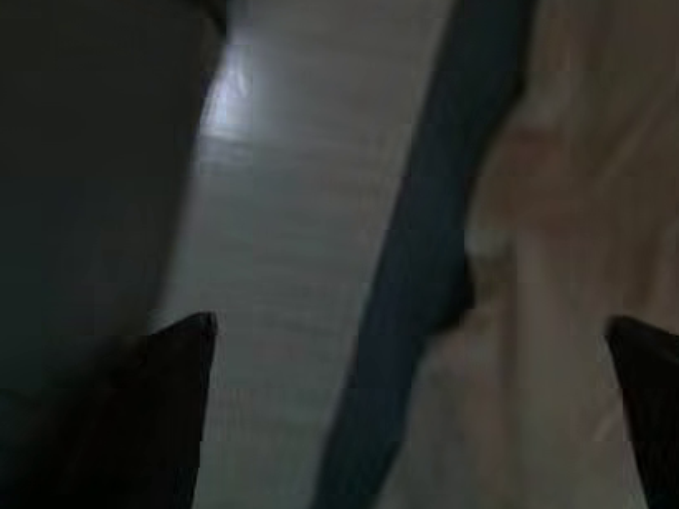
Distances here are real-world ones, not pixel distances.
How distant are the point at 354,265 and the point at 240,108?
19.2 centimetres

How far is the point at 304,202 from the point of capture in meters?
0.645

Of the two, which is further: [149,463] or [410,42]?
[410,42]

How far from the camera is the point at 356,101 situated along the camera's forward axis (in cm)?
61.1

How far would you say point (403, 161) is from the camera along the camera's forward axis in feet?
2.105

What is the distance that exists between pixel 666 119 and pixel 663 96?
1.4 cm

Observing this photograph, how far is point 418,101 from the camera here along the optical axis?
2.026 feet

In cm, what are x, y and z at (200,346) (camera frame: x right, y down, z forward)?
(-2.0, 1.4, 9.9)

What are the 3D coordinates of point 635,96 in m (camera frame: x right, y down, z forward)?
(0.161, -0.086, 0.356)

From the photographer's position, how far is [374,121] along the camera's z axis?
2.051 ft

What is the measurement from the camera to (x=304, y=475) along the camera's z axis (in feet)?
2.512

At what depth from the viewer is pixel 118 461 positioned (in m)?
0.072

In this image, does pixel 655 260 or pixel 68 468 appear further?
pixel 655 260

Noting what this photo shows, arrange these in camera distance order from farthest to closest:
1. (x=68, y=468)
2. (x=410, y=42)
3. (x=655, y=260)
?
(x=410, y=42) → (x=655, y=260) → (x=68, y=468)

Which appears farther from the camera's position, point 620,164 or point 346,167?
point 346,167

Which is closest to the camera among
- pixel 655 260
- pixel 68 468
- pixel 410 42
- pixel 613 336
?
pixel 68 468

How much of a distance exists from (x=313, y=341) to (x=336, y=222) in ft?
0.430

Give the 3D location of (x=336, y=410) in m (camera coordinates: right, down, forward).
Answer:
(-0.003, 0.170, 0.732)

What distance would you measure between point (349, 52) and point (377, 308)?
0.834 ft

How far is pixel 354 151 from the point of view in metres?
0.635

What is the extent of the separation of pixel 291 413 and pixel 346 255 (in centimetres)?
19.3

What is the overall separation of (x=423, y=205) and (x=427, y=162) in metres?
0.042

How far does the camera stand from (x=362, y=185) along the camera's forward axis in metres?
0.653
